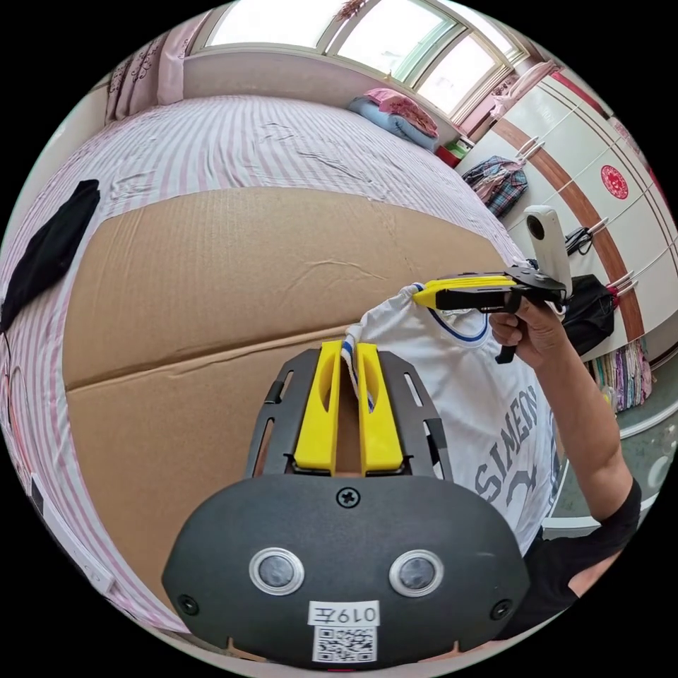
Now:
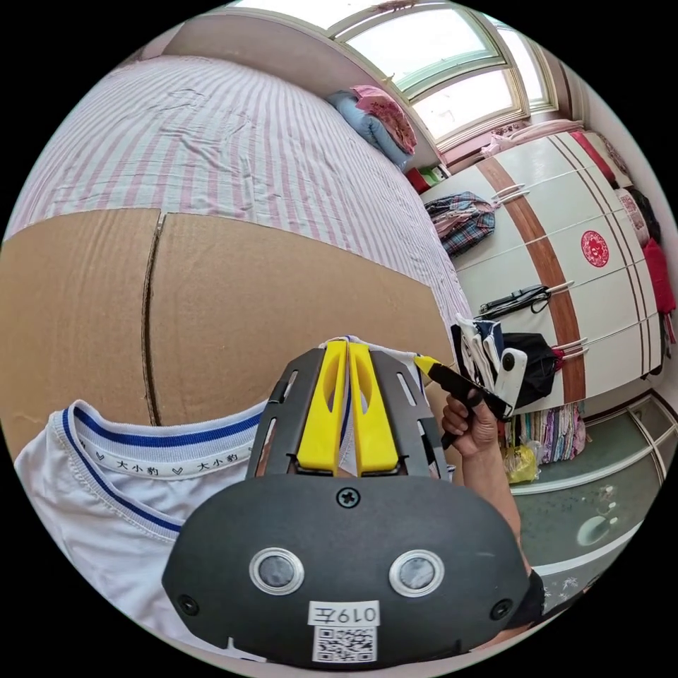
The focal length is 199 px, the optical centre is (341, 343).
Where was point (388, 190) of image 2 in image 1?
[434, 173]
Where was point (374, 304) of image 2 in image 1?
[461, 243]
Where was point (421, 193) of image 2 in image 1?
[455, 167]
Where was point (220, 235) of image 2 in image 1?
[391, 208]
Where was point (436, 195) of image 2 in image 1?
[469, 166]
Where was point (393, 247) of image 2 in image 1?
[456, 214]
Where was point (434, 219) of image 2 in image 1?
[474, 188]
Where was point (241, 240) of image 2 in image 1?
[399, 210]
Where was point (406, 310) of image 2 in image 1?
[478, 249]
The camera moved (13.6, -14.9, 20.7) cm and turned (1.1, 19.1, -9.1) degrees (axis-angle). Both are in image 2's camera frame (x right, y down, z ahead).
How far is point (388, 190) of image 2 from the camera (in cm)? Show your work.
Match in image 1: (434, 173)
Lens distortion: too large to triangulate
Estimated depth: about 65.8 cm
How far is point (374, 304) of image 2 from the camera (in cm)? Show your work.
Match in image 1: (461, 243)
Lens distortion: too large to triangulate
Estimated depth: about 29.5 cm
